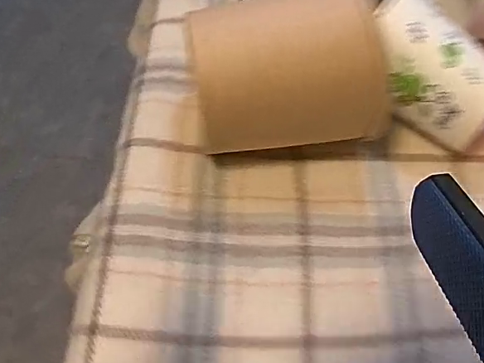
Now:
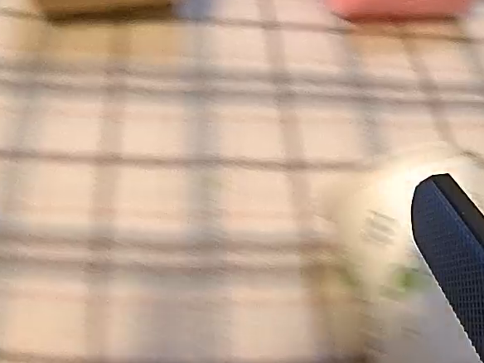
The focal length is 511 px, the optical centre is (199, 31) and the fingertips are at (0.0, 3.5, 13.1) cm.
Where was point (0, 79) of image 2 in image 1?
[160, 239]
